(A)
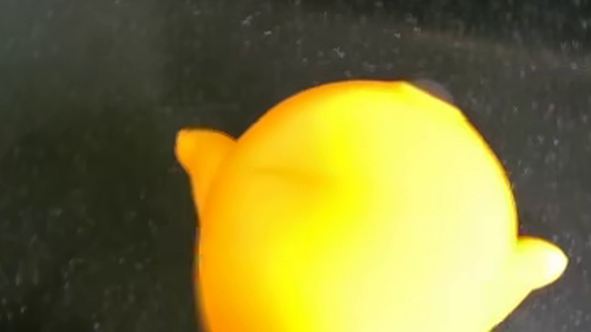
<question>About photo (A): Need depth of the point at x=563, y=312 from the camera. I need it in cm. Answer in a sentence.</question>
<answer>The point at x=563, y=312 sits about 18.6cm away.</answer>
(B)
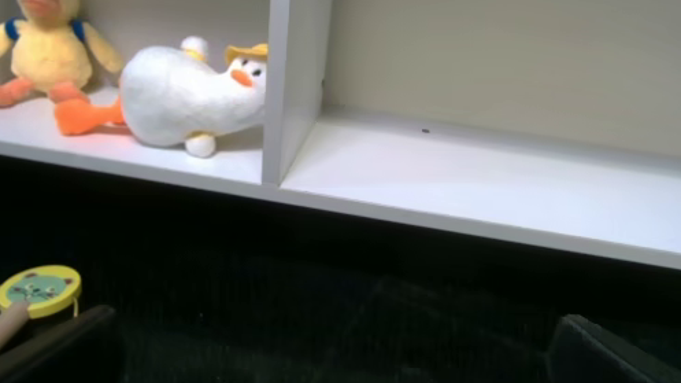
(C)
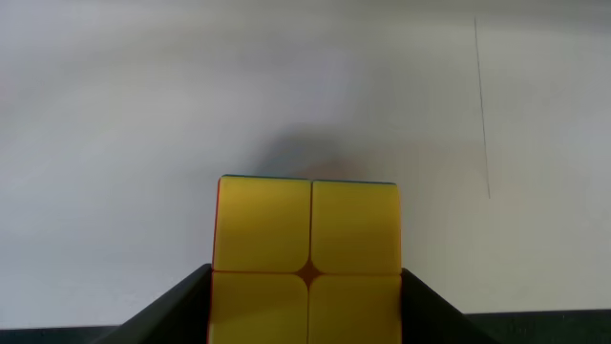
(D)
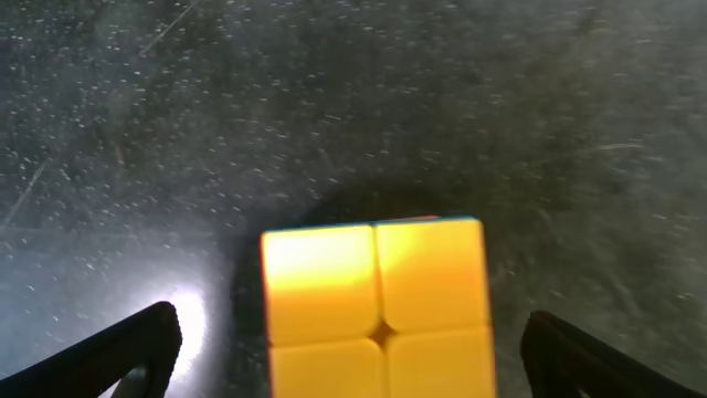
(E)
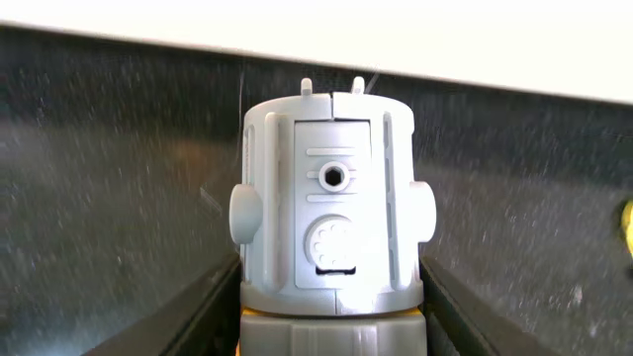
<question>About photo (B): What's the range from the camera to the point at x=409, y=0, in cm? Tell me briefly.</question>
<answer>Around 40.9cm.</answer>
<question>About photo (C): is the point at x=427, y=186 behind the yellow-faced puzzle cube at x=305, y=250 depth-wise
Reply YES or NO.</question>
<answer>YES</answer>
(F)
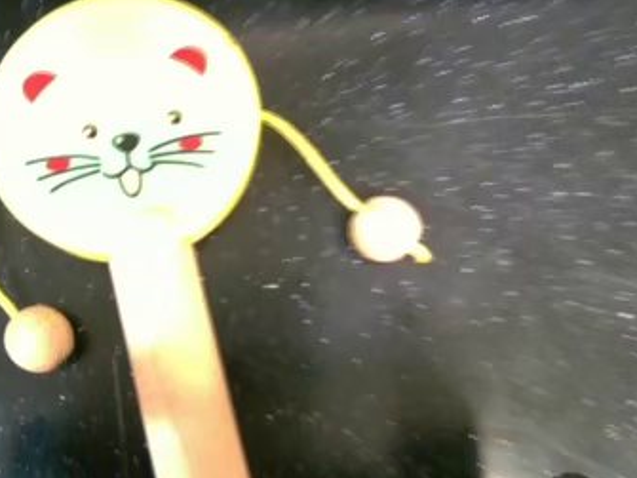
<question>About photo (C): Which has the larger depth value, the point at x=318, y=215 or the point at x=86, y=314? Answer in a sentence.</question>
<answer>I think the point at x=86, y=314.</answer>
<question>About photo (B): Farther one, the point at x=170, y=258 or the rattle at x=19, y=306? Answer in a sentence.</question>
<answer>The point at x=170, y=258 is farther.</answer>
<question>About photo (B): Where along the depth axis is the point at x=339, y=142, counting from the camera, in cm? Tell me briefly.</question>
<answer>About 39.6cm from the camera.</answer>
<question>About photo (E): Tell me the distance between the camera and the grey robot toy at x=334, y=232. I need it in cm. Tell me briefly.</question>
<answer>Roughly 7.1cm from the viewpoint.</answer>
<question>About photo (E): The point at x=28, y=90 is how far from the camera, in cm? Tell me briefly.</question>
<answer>Roughly 26.0cm from the viewpoint.</answer>
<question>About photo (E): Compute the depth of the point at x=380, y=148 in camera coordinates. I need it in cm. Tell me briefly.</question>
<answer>Close to 7.7cm.</answer>
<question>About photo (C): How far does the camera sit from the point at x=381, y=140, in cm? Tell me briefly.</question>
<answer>Estimated at 14.7cm.</answer>
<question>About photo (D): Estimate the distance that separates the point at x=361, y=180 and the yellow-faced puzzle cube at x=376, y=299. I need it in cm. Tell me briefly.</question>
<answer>Roughly 5.8cm in a straight line.</answer>
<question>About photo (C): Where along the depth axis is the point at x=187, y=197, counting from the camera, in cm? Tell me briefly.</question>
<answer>13.2cm from the camera.</answer>
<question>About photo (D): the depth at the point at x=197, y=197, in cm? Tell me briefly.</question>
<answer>About 12.9cm.</answer>
